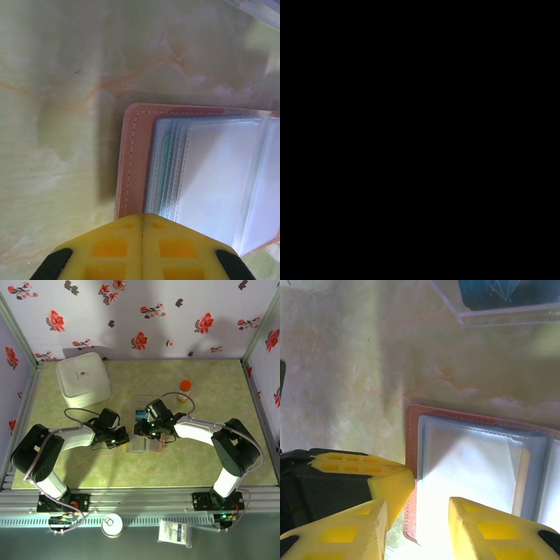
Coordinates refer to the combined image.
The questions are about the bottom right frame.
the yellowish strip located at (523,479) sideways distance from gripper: right by 48 mm
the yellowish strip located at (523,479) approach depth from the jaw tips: 12 mm
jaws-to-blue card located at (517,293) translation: right by 40 mm / up by 81 mm / forward by 35 mm
